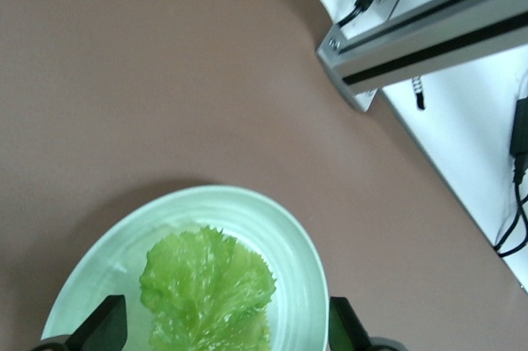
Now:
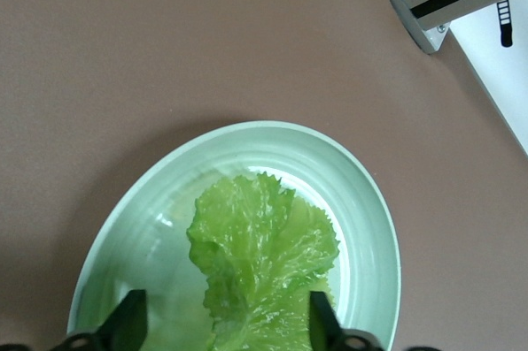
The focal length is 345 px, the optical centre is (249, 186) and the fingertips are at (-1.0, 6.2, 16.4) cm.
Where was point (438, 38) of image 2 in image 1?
[366, 101]
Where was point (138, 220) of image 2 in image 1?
[99, 269]
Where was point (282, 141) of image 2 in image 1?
[225, 199]
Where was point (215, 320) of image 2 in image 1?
out of view
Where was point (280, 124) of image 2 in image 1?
[224, 188]
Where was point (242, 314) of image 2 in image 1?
[183, 348]
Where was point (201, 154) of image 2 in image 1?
[154, 213]
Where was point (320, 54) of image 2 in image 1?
[262, 120]
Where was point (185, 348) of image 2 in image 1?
out of view
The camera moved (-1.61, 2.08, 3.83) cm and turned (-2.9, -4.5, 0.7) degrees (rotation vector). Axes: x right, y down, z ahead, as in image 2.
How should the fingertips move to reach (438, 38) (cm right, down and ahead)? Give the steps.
In image 1: (366, 101)
Lens distortion: small
Corrected for the turn = (366, 101) rotated by (2.9, 4.5, -0.7) degrees = (398, 78)
Disparity in x = 398 − 438 = -40 px
Pixels from centre = 398 − 249 = 149 px
Depth = (focal length × move right − pixels from centre × move ahead) / disparity = (345 × (-1.61) − 149 × 3.83) / (-40) = (-555.45 − 570.67) / (-40) = -1126.12 / (-40) = 28.2 cm
Right of the camera ≈ 15.7 cm
Down from the camera ≈ -12.3 cm
From the fingertips = (right, down, depth) − fingertips = (15.7, -12.3, 28.2) − (-1.0, 6.2, 16.4) = (16.7, -18.5, 11.8) cm
Would closing now pinch that exact spot? no
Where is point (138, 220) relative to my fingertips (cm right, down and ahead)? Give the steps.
In image 1: (99, 269)
Lens distortion: small
Corrected for the turn = (99, 269) rotated by (2.9, 4.5, -0.7) degrees = (132, 250)
Disparity in y = 250 − 220 = 30 px
Pixels from centre = 250 − 186 = 64 px
Depth = (focal length × move down − pixels from centre × move ahead) / disparity = (345 × 2.08 − 64 × 3.83) / 30 = (717.6 − 245.12) / 30 = 472.48 / 30 = 15.7 cm
Right of the camera = (x − centre x) × depth / focal length = (138 − 249) × 15.7 / 345 = -5.1 cm
Down from the camera = (y − centre y) × depth / focal length = (220 − 186) × 15.7 / 345 = 1.5 cm
From the fingertips = (right, down, depth) − fingertips = (-5.1, 1.5, 15.7) − (-1.0, 6.2, 16.4) = (-4.1, -4.7, -0.7) cm
Would closing now pinch that exact spot? no
